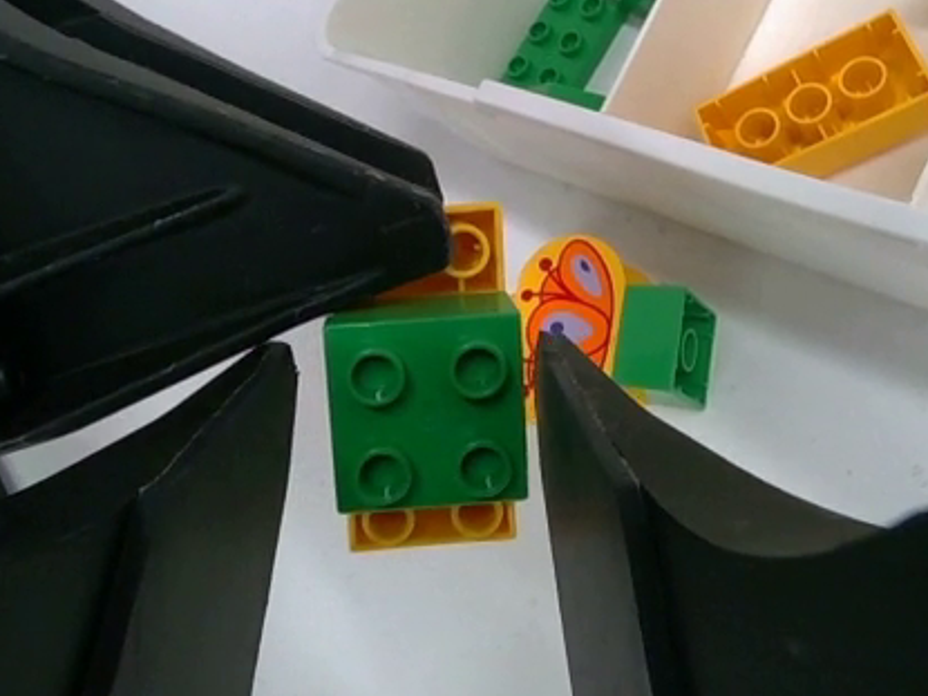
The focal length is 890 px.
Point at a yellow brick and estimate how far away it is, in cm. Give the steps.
Position in the image: (859, 92)
Edges: (794, 58), (848, 166)
Size in the image = √((848 − 794)² + (166 − 58)²) = 121 px
True size ≈ 3.6 cm
Depth = focal length × true size / size in the image = 890 × 3.6 / 121 = 26.5 cm
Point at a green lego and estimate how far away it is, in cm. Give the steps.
Position in the image: (423, 372)
Edges: (419, 300), (436, 505)
Size in the image = √((436 − 419)² + (505 − 300)²) = 206 px
True size ≈ 3.3 cm
Depth = focal length × true size / size in the image = 890 × 3.3 / 206 = 14.3 cm
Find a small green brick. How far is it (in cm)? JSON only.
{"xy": [566, 41], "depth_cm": 33.5}
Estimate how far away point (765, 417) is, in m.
0.265
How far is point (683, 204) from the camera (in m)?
0.264
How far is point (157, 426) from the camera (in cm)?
10.5
